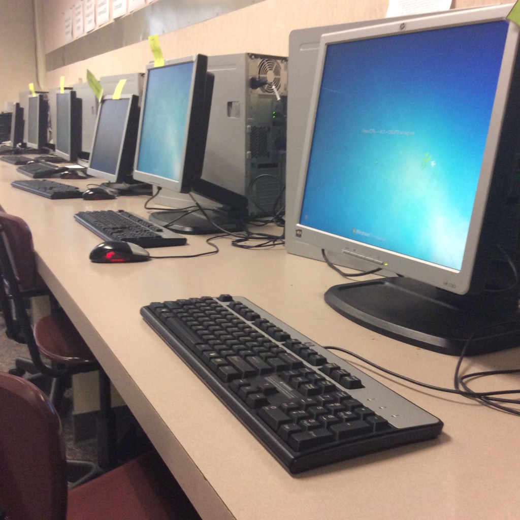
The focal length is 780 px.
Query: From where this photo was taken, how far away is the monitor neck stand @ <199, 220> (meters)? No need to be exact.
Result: 1.86 meters
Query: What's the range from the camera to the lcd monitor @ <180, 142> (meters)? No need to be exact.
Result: 1.77 meters
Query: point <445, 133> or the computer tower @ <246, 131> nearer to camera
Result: Point <445, 133>
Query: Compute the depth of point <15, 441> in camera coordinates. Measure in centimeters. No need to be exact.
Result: 106 centimeters
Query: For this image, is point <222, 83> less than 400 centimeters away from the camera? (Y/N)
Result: Y
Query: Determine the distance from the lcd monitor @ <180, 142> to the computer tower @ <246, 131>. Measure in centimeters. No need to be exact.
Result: 16 centimeters
